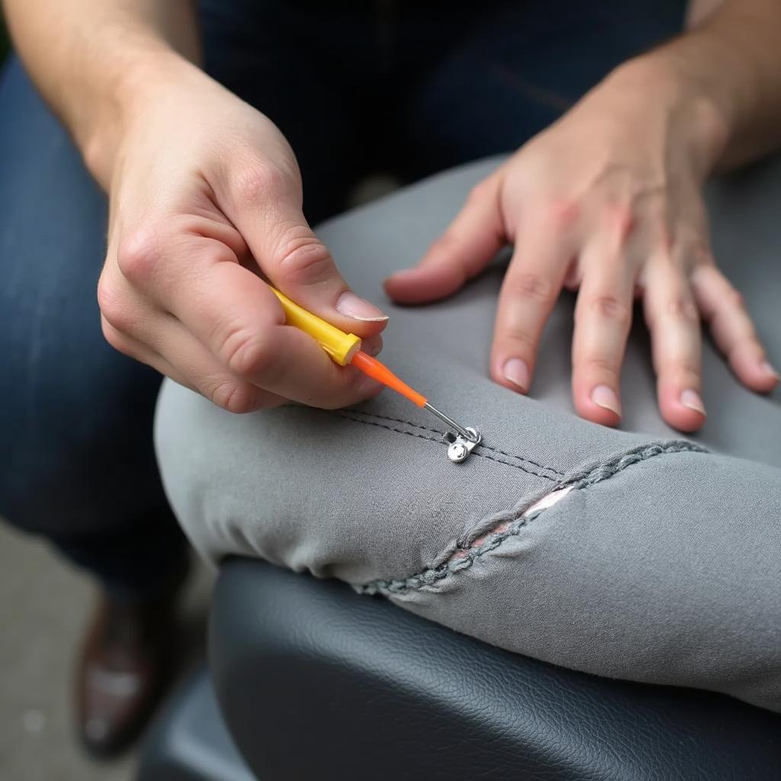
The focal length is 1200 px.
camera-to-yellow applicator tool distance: 57 centimeters
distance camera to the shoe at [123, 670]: 107 centimeters
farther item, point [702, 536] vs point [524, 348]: Point [524, 348]
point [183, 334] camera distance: 56 centimeters
